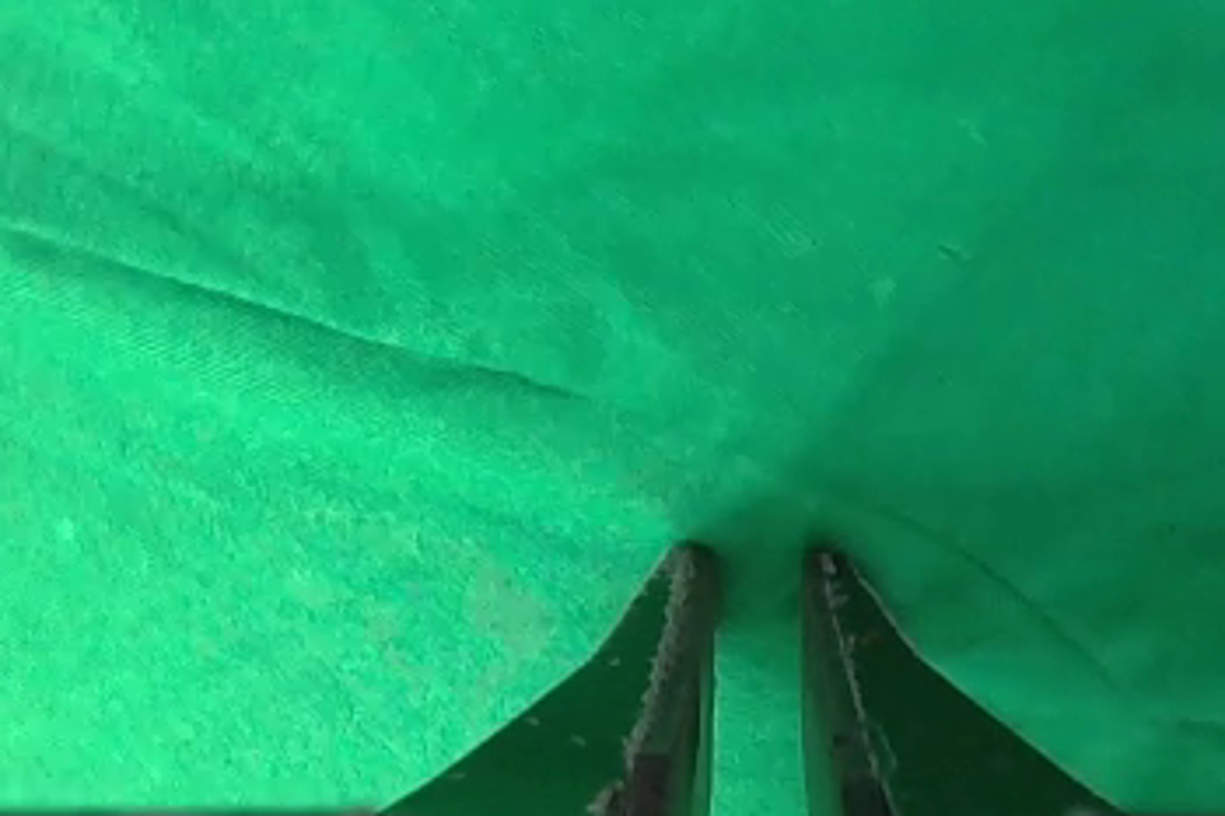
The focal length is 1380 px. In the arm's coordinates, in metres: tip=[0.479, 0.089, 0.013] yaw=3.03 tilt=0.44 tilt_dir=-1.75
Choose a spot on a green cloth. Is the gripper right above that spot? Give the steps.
Green cloth: pixel (362, 96)
Going straight down, the gripper lands at: (752, 556)
Offset right in the image: about -0.037 m
Offset up in the image: about 0.051 m
Image right, in the arm's axes = (cos(yaw), sin(yaw)) = (cos(3.03), sin(3.03)) = (-0.994, 0.111)
Image up, in the arm's axes = (-sin(yaw), cos(yaw)) = (-0.111, -0.994)
Move = offset right * image right + offset up * image up = -0.037 * (-0.994, 0.111) + 0.051 * (-0.111, -0.994) = (0.031, -0.055) m
Goal = tip + move = (0.479, 0.089) + (0.031, -0.055) = (0.510, 0.034) m
Length of the move = sqrt(0.031^2 + (-0.055)^2) = 0.063 m
Lined up (within 0.02 m)? 0.063 >= 0.02, so no
